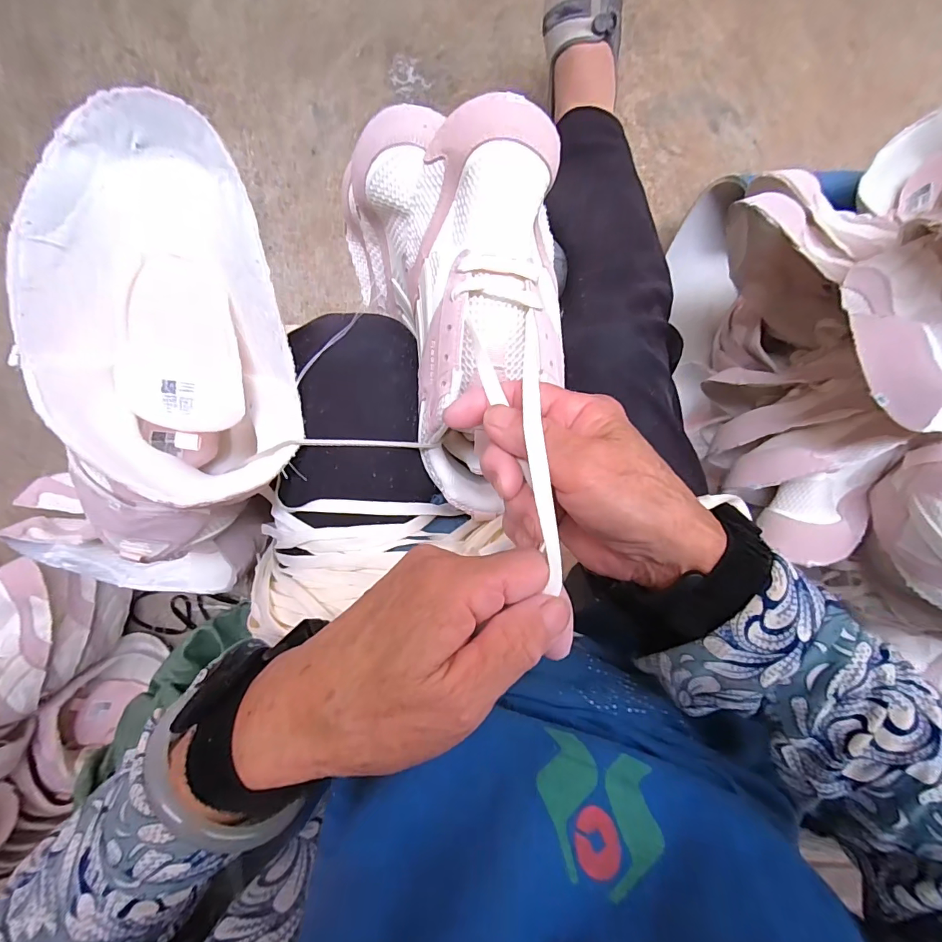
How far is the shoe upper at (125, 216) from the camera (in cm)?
27.6
